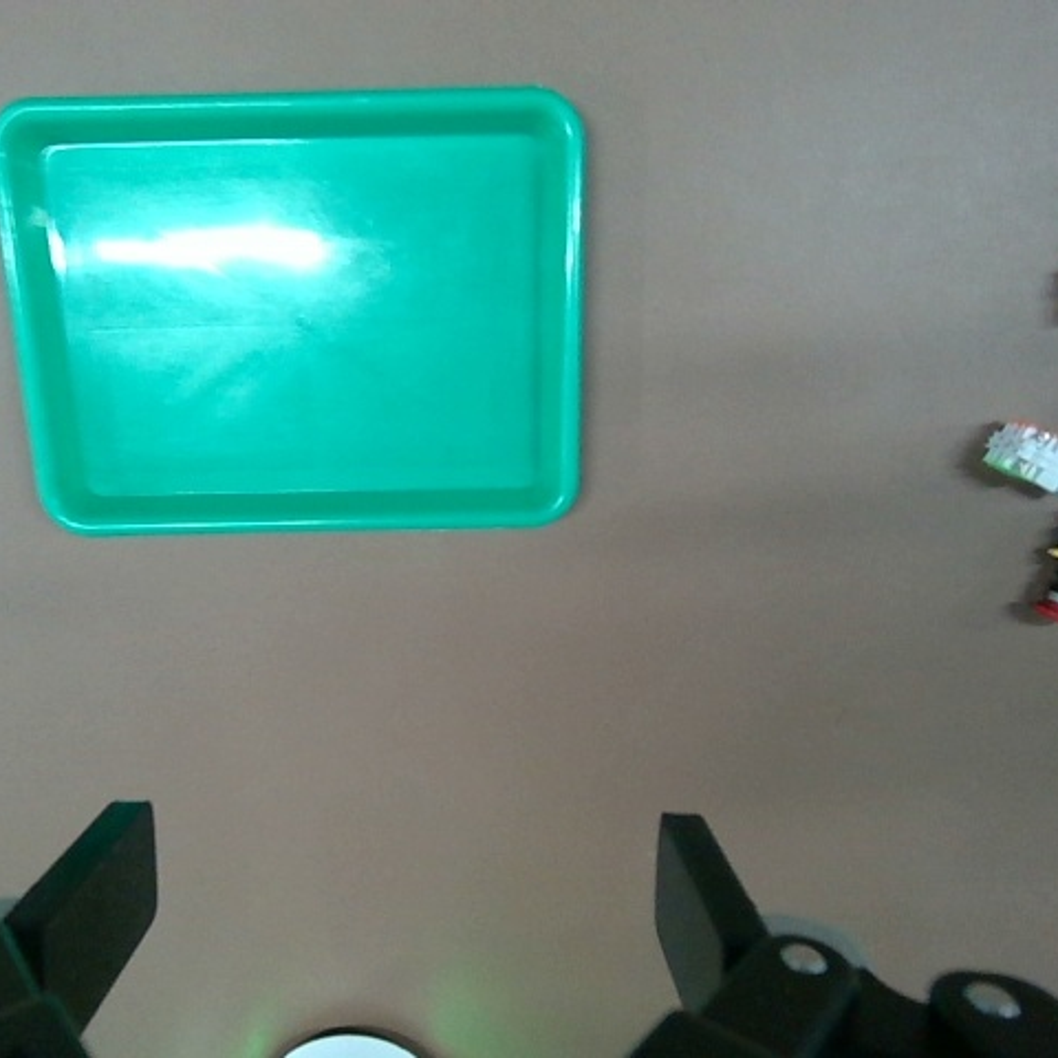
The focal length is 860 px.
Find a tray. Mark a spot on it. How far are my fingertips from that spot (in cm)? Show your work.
Where the fingertips would meet: pixel (407, 861), depth ~ 16.4 cm
Tray: pixel (300, 307), depth ~ 52.5 cm
Ahead = object depth - fingertip depth = 52.5 - 16.4 = 36.1 cm
Right of the fingertips ~ -8.8 cm
Down from the fingertips ~ -20.4 cm
Distance = sqrt(ahead**2 + right**2 + down**2) = sqrt(36.1**2 + (-8.8)**2 + (-20.4)**2) = 42.4 cm
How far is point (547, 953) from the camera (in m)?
0.659
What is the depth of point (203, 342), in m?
0.530
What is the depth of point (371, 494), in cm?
55.4
